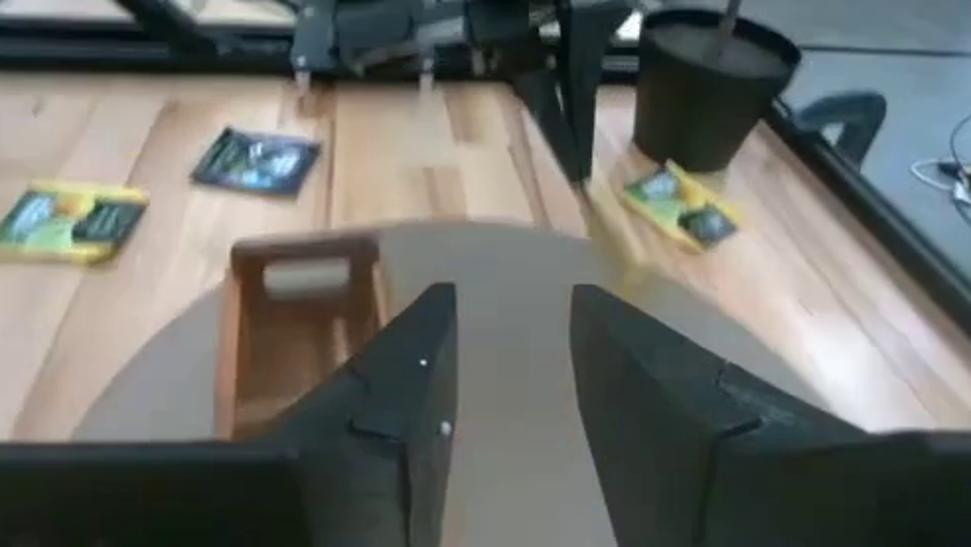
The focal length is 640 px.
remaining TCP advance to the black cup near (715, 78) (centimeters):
34.8
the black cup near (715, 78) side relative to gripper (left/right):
right
